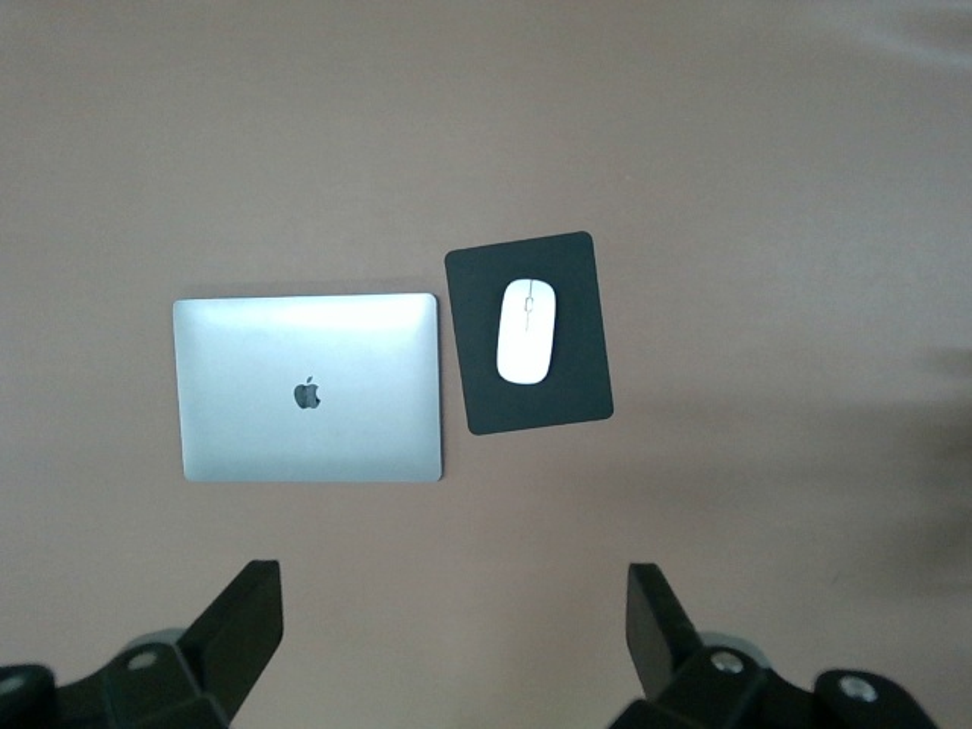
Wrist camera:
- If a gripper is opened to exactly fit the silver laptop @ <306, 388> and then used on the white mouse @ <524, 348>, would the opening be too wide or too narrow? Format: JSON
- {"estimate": "too wide"}
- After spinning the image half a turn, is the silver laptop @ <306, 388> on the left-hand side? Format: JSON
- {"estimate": "no"}
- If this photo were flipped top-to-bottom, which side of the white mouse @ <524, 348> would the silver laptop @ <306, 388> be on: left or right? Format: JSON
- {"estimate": "left"}
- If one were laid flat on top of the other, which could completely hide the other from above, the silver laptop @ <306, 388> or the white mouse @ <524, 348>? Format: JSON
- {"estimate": "the silver laptop"}
